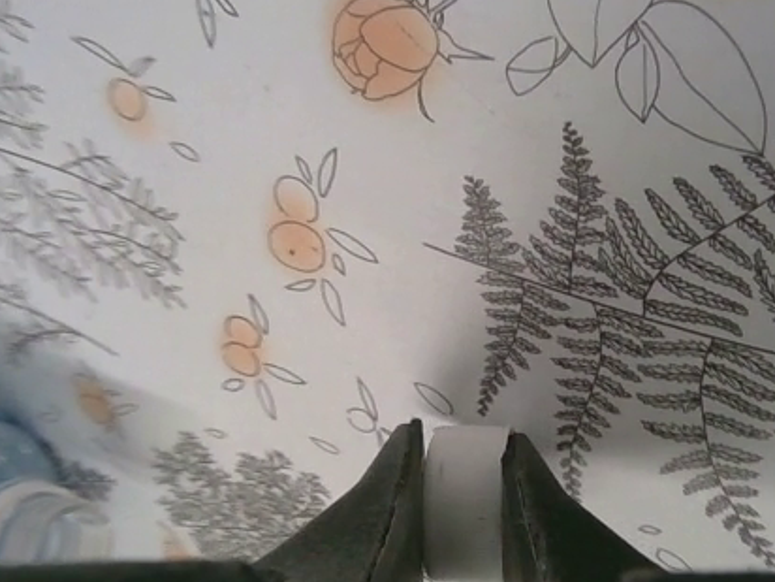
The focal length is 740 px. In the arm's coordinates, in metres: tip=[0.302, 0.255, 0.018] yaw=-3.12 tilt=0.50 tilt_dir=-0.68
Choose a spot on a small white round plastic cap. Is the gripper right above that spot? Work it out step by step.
Small white round plastic cap: pixel (467, 532)
Spot straight below the gripper: (477, 429)
Gap right in the image ≈ 0.009 m
Gap up in the image ≈ -0.002 m
Image right, in the arm's axes = (cos(yaw), sin(yaw)) = (cos(-3.12), sin(-3.12)) = (-1.000, -0.022)
Image up, in the arm's axes = (-sin(yaw), cos(yaw)) = (0.022, -1.000)
Move = gap right × image right + gap up × image up = 0.009 × (-1.000, -0.022) + (-0.002) × (0.022, -1.000) = (-0.009, 0.002) m
New position = tip + move = (0.302, 0.255) + (-0.009, 0.002) = (0.293, 0.257) m
Length of the move = √((-0.009)² + 0.002²) = 0.009 m
Lined up (within 0.02 m)? 0.009 < 0.02, so yes
